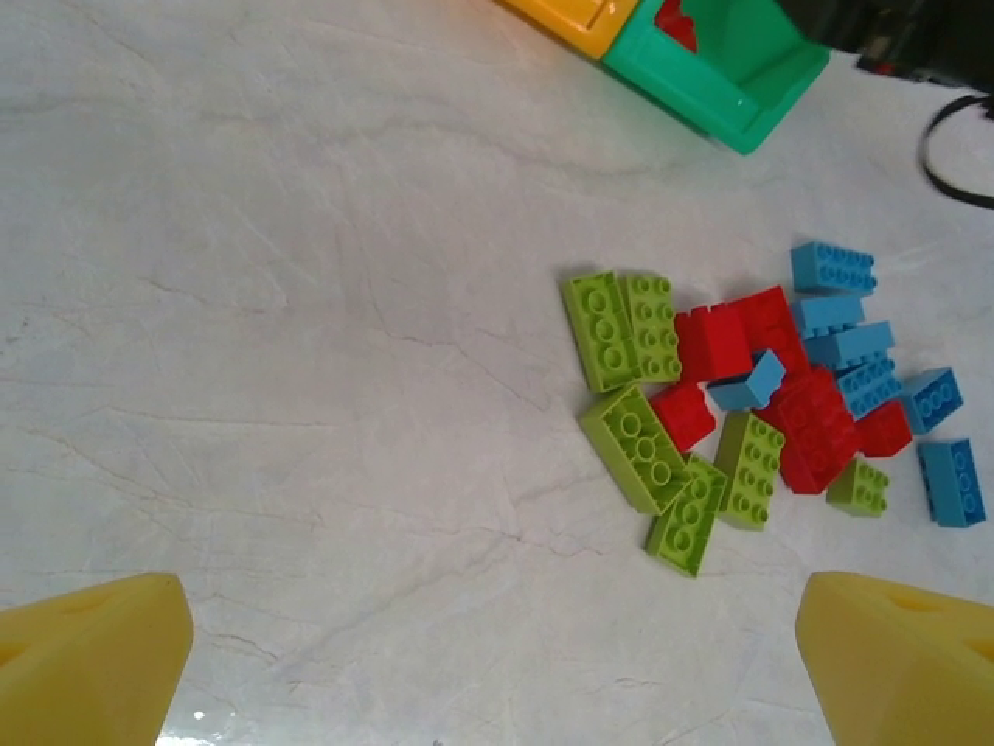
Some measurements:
Does the light blue brick @ (827, 271) have to be shifted right or left in the frame to come in line with the gripper? Left
Would moving the gripper to the right take it toward the lime green lego @ (750, 446)? True or false? True
Taking the light blue brick @ (827, 271) as the starting point, is the lime green lego @ (750, 446) up or down in the frame? Down
